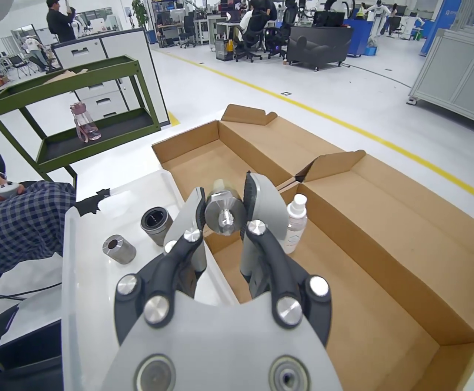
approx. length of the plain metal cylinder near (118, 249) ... 6.0 centimeters
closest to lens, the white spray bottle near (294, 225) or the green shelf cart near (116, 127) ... the white spray bottle
